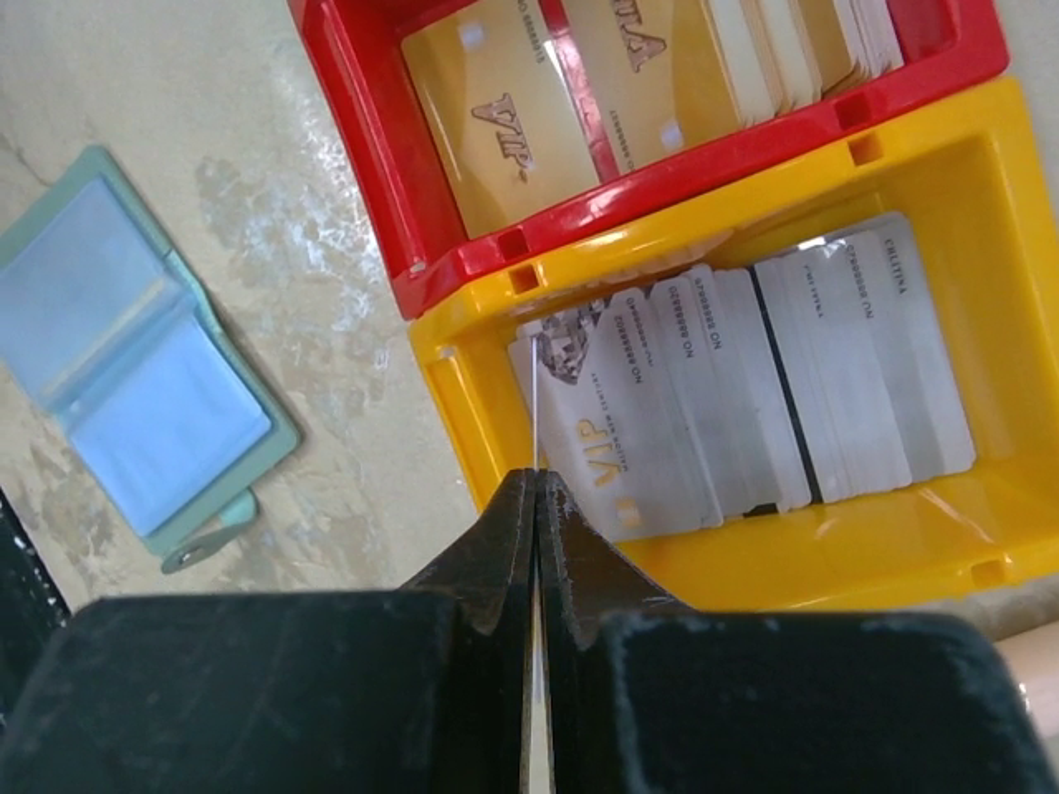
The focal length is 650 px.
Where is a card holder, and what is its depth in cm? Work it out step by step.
Pixel: (116, 343)
Opposite edges: (25, 215), (246, 525)
Apparent span = sqrt((246 - 25)**2 + (525 - 215)**2) = 381 px
Physical span ~ 17.2 cm
Distance from the camera = focal length * physical span / apparent span = 650 * 17.2 / 381 = 29.3 cm
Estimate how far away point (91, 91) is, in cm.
27.8
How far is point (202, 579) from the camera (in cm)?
30.4
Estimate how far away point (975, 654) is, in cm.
3.2
